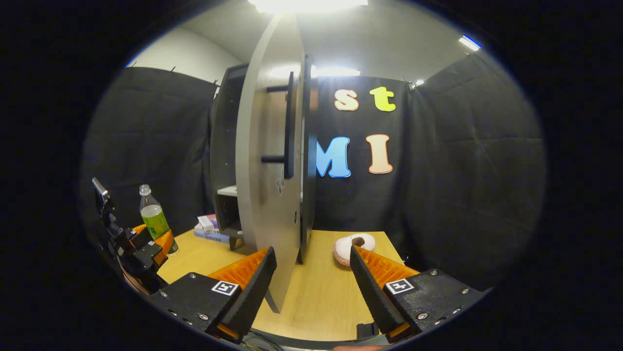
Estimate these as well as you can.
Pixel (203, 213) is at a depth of 88.5cm.
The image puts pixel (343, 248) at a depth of 50.1cm.
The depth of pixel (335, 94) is 98.1cm.
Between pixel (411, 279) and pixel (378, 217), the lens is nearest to pixel (411, 279).
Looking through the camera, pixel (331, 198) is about 90.0cm away.
